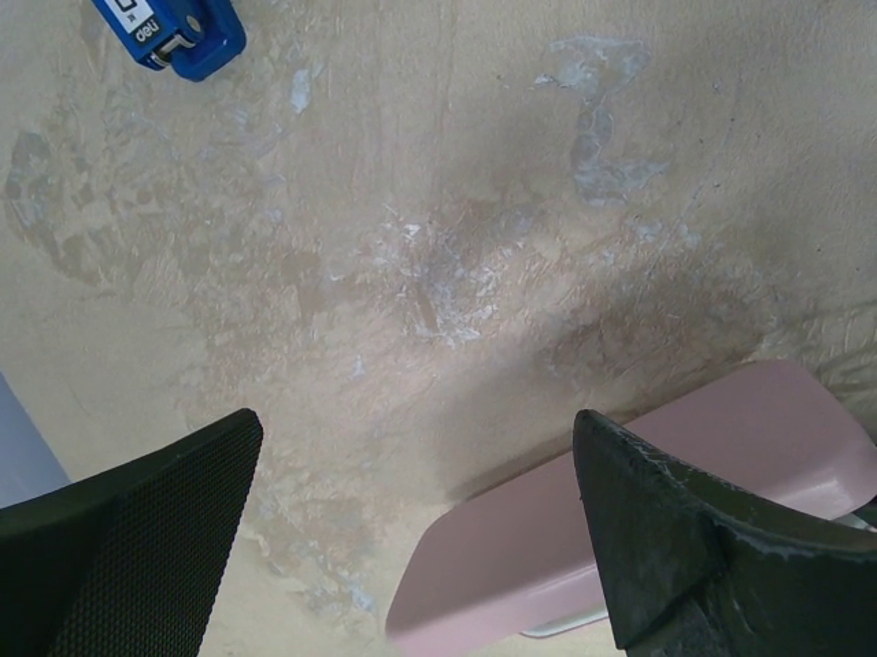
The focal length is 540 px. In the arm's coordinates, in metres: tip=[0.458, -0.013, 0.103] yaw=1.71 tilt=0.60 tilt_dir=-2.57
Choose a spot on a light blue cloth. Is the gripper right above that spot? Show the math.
Light blue cloth: at (32, 472)
Spot straight below the gripper: (479, 336)
Offset right in the picture ≈ -0.277 m
Offset up in the picture ≈ -0.111 m
Picture right, in the arm's axes = (cos(yaw), sin(yaw)) = (cos(1.71), sin(1.71)) = (-0.139, 0.990)
Picture up, in the arm's axes = (-sin(yaw), cos(yaw)) = (-0.990, -0.139)
Move = offset right * picture right + offset up * picture up = -0.277 * (-0.139, 0.990) + (-0.111) * (-0.990, -0.139) = (0.148, -0.259) m
Target = tip + move = (0.458, -0.013) + (0.148, -0.259) = (0.606, -0.272) m
Distance to move = sqrt(0.148^2 + (-0.259)^2) = 0.298 m
Lined up (within 0.02 m)? 0.298 >= 0.02, so no
